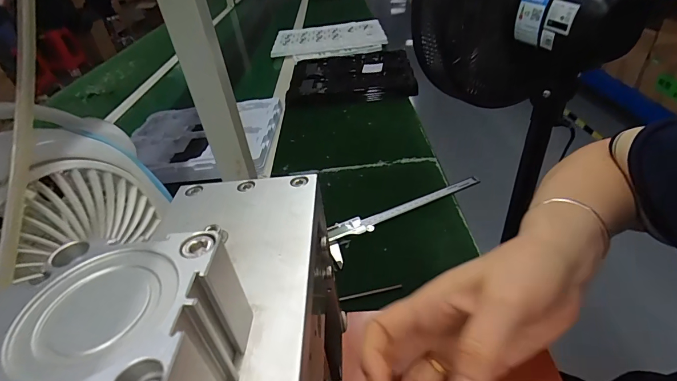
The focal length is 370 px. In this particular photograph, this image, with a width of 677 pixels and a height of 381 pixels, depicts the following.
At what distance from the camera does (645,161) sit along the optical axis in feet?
0.984

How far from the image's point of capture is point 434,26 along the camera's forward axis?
0.596 m

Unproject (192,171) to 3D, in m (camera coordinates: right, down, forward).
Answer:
(-0.262, -0.033, 0.656)

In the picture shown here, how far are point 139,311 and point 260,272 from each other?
6.1 centimetres

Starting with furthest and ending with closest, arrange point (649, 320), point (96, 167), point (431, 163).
1. point (431, 163)
2. point (649, 320)
3. point (96, 167)

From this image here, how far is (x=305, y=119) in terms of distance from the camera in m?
0.839

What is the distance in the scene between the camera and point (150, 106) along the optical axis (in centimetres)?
87.3

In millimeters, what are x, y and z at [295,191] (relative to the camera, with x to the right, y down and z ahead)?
(-22, 1, 194)

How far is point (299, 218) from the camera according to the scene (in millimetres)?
175

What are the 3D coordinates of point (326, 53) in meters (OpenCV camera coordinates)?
(-0.037, -0.427, 1.145)

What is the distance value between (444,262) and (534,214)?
213 millimetres

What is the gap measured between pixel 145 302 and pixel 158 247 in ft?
0.061

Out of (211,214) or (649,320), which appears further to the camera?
(649,320)

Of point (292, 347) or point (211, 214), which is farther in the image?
point (211, 214)

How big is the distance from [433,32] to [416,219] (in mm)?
312

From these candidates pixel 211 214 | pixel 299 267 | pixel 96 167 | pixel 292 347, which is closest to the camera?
pixel 292 347

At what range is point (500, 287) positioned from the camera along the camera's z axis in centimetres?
18.7

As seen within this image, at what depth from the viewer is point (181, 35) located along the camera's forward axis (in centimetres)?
40.4

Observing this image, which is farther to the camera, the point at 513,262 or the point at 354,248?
the point at 354,248

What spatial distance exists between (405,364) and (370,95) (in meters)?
0.723

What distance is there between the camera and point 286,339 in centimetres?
12.6

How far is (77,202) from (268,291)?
0.828 feet

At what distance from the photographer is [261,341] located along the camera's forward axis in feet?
0.415
